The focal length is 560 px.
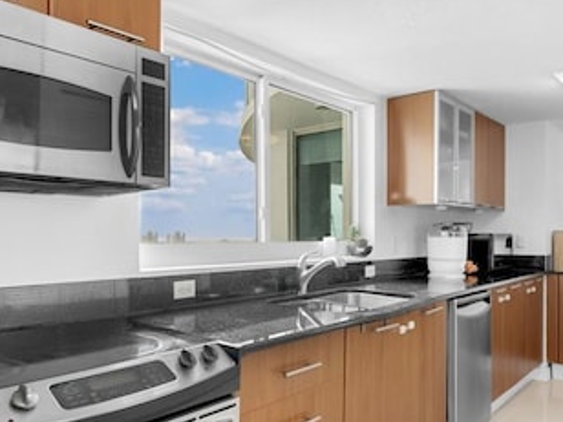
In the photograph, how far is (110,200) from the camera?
2.02 meters

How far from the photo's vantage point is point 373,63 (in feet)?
10.4

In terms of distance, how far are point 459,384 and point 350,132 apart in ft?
5.81

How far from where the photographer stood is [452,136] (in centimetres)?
404

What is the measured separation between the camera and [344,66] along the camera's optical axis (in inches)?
127

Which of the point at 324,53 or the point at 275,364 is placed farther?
the point at 324,53

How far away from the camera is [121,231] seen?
2.07 meters

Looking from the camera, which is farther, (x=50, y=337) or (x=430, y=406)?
(x=430, y=406)

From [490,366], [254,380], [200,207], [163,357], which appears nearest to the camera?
[163,357]

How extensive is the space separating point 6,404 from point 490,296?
3.09 m

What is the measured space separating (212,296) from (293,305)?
362 millimetres

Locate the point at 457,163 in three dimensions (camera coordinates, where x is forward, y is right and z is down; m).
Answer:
(4.12, 1.23, -0.33)

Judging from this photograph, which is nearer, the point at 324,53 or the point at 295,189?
the point at 324,53

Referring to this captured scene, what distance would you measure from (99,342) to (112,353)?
0.16m

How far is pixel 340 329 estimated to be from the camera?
2.07 m

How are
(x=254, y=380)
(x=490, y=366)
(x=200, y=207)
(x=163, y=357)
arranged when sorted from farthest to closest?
(x=490, y=366) > (x=200, y=207) > (x=254, y=380) > (x=163, y=357)

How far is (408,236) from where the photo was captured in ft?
13.8

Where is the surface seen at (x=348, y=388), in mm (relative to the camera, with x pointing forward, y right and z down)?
(2137, 244, 674)

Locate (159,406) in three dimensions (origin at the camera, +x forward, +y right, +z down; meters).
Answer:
(1.32, -0.30, 0.47)

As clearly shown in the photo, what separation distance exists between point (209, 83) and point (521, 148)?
3.34 meters

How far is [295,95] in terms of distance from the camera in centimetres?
336

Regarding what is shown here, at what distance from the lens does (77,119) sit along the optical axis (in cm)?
150

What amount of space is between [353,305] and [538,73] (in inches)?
72.0
